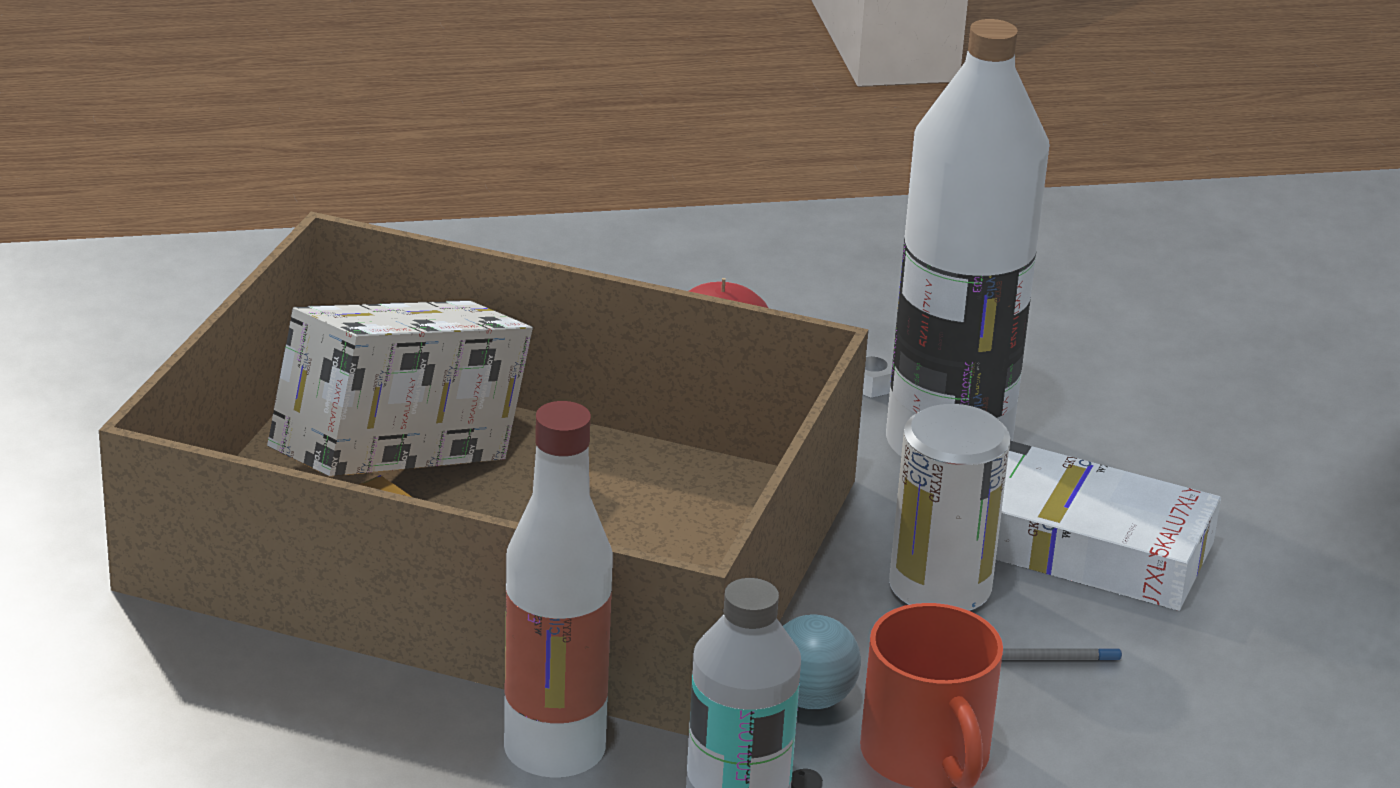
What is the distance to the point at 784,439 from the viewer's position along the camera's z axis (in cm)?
196.9

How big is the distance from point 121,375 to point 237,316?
17.1cm

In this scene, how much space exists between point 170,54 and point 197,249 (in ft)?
7.92

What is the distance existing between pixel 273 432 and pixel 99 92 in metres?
2.67

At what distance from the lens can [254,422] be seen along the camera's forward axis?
6.488 feet

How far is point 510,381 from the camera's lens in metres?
1.94

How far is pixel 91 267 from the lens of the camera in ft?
7.12

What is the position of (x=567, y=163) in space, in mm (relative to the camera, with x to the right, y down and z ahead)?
(-195, -339, 4289)

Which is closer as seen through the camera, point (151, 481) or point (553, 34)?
point (151, 481)

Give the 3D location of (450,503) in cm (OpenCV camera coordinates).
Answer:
(-16.5, 7.2, 192.5)

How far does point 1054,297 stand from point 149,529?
74.4cm

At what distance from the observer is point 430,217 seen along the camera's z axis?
4.13m

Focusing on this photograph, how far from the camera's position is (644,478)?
6.434 feet

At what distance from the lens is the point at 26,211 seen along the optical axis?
409.3 cm

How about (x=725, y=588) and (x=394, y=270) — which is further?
(x=394, y=270)

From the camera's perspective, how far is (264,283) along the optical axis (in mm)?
1944

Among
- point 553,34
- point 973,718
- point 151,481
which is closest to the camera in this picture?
point 973,718
